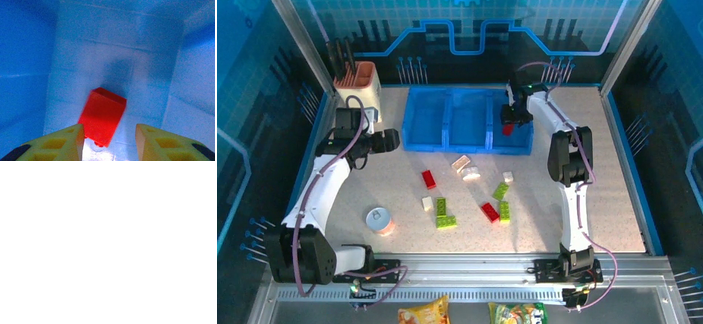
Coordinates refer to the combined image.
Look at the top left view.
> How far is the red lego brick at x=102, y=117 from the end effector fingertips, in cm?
about 1.7 centimetres
